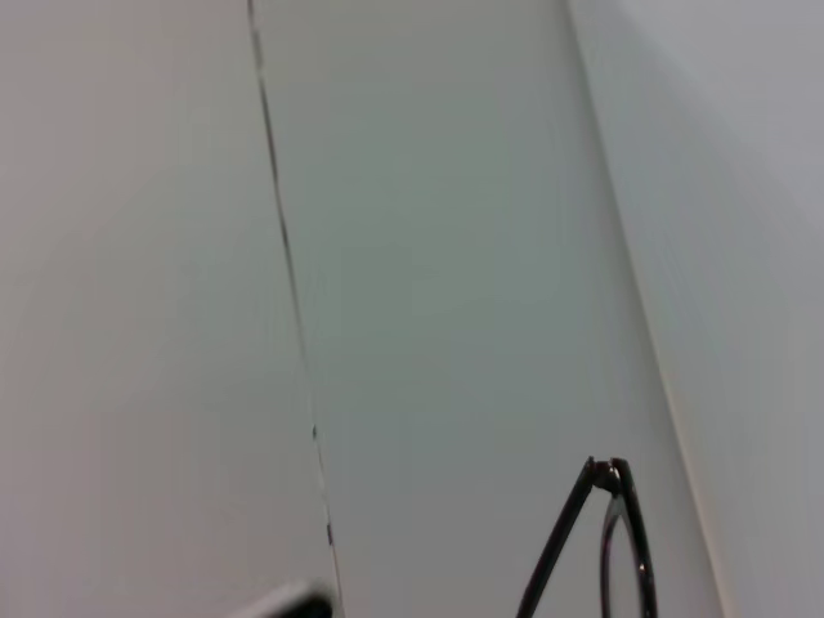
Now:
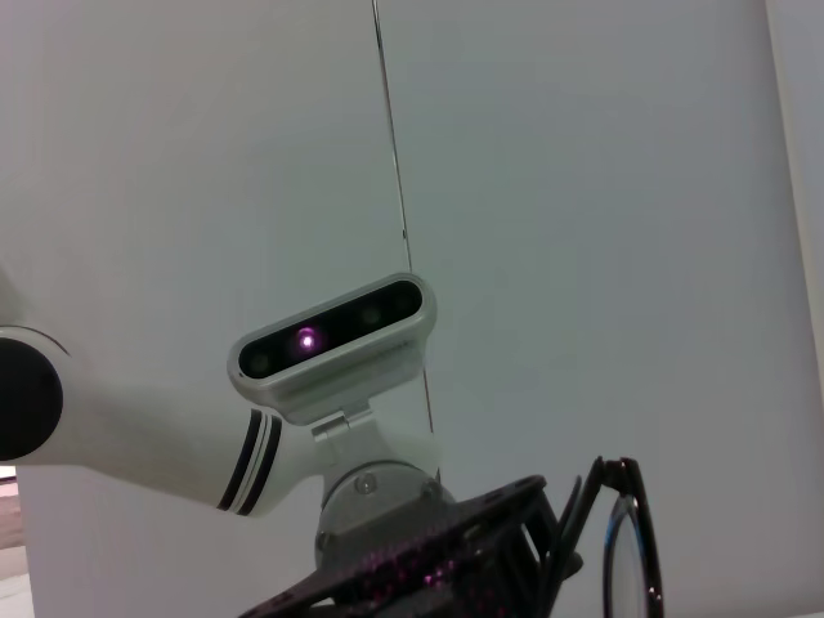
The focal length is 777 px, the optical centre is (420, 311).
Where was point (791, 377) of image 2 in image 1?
[697, 581]
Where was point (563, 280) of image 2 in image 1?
[477, 499]
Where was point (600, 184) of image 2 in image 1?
[504, 408]
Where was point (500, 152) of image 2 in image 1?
[411, 383]
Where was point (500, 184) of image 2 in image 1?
[413, 412]
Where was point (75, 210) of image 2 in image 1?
[1, 459]
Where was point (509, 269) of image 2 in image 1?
[426, 492]
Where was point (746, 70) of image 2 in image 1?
[620, 304]
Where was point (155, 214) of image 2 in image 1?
[80, 459]
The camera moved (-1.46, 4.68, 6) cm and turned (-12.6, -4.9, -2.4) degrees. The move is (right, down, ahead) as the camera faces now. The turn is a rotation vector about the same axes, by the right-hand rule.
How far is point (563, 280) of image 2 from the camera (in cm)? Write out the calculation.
Match in image 1: (477, 499)
Lens distortion: small
Corrected for the turn = (477, 499) rotated by (12.6, 4.9, 2.4) degrees = (538, 329)
Disparity in y = 329 - 280 = 49 px
Pixels from centre = 329 - 311 = 18 px
Depth = (focal length * move down - pixels from centre * move ahead) / disparity = (777 * 4.68 - 18 * 6) / 49 = (3636.36 - 108) / 49 = 3528.36 / 49 = 72.0 cm
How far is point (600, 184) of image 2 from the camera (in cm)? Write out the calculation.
Match in image 1: (504, 408)
Lens distortion: small
Corrected for the turn = (504, 408) rotated by (12.6, 4.9, 2.4) degrees = (571, 241)
Disparity in y = 241 - 184 = 57 px
Pixels from centre = 241 - 311 = -70 px
Depth = (focal length * move down - pixels from centre * move ahead) / disparity = (777 * 4.68 - (-70) * 6) / 57 = (3636.36 - (-420)) / 57 = 4056.36 / 57 = 71.2 cm
